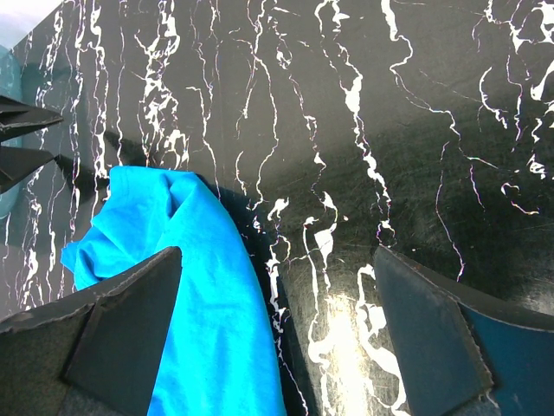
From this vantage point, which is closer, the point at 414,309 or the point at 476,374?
the point at 476,374

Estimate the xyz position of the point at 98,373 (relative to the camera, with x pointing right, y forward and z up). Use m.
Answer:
(-0.045, 0.083, -0.040)

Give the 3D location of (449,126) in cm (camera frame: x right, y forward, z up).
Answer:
(10.6, 21.2, 5.3)

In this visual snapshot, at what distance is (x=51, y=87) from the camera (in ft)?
1.683

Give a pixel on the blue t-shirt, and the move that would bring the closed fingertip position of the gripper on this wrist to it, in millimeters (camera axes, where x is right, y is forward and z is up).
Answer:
(199,286), offset (-58, 102, -36)

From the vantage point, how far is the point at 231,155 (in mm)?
304

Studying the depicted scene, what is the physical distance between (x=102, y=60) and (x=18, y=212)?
0.269 metres

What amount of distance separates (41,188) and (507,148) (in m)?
0.558

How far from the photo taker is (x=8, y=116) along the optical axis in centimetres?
36.8

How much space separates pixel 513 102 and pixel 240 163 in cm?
20.0

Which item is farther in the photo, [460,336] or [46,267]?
[46,267]

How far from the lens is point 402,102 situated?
0.754 feet

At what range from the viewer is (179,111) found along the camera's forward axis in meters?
0.349

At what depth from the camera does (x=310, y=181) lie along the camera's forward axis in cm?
25.8

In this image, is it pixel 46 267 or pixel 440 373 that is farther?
pixel 46 267

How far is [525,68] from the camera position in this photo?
195mm

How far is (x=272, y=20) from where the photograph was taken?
0.988ft

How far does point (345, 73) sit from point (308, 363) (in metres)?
0.215
